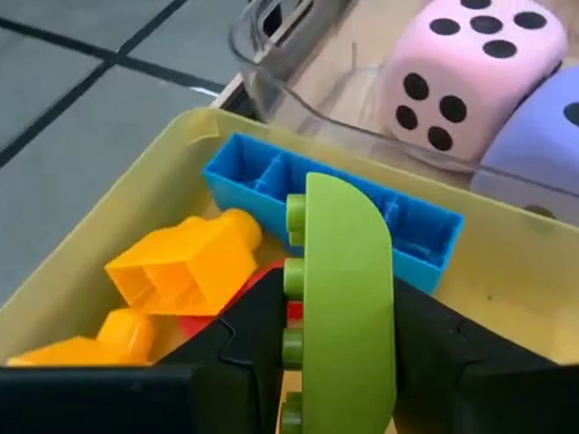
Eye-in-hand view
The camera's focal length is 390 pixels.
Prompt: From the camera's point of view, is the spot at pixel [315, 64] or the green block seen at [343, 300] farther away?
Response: The spot at pixel [315, 64].

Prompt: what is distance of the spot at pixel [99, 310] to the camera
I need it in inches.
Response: Around 8.4 inches.

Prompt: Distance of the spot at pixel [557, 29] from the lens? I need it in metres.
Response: Around 0.211 metres.

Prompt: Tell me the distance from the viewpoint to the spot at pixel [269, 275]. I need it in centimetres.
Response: Around 10.0 centimetres.

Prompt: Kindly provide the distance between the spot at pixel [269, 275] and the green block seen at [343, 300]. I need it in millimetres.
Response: Around 24 millimetres.

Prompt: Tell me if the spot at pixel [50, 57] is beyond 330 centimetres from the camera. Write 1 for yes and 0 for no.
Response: 0

